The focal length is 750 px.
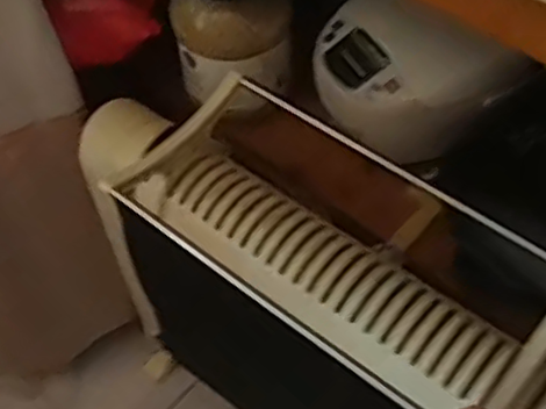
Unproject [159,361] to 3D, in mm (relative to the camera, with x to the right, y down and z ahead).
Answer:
(-205, 286, 1353)

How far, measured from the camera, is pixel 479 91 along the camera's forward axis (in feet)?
2.882

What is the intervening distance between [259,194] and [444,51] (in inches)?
10.63

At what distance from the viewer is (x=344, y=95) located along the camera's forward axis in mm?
962

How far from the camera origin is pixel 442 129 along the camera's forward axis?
916 millimetres

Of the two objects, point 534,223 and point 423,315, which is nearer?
point 423,315

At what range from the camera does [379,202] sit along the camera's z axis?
98.7 cm

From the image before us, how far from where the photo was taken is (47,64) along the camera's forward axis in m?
0.938

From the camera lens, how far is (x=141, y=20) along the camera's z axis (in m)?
1.025

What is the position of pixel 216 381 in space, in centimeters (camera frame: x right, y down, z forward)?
(-9.6, 30.3, 127.3)

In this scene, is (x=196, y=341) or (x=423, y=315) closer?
(x=423, y=315)

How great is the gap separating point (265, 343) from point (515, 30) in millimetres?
546

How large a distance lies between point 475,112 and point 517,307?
233mm

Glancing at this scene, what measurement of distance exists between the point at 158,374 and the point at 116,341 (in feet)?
0.384

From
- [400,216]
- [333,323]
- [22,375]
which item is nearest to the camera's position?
[333,323]

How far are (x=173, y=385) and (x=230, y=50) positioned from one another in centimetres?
62.5

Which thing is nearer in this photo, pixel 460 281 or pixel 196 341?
pixel 460 281

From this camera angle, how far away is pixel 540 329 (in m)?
0.736

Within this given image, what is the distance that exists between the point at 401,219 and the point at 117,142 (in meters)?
0.377

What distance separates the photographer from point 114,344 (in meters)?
1.397

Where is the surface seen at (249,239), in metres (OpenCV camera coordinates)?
(-0.027, 0.041, 0.856)

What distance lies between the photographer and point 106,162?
97.6 centimetres

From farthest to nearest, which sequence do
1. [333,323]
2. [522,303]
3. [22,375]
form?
[22,375]
[522,303]
[333,323]
